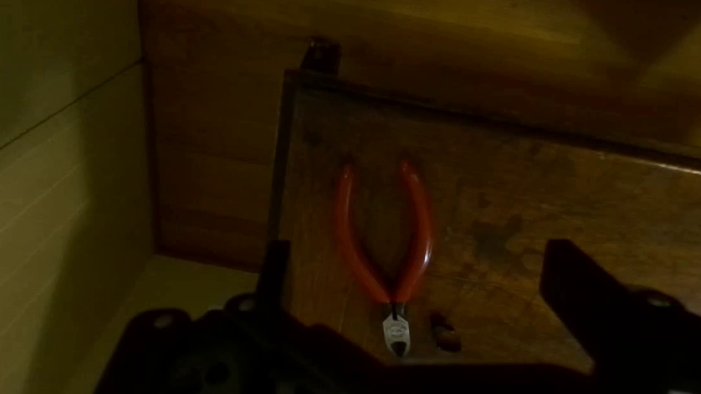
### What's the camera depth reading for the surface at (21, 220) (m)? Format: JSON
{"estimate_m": 0.683}

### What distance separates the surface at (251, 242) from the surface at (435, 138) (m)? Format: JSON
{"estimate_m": 1.073}

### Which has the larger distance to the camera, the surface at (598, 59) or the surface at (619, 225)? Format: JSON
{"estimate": "surface at (598, 59)"}

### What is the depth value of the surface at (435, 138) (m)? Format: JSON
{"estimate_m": 0.216}

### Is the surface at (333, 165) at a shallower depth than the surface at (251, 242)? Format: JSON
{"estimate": true}

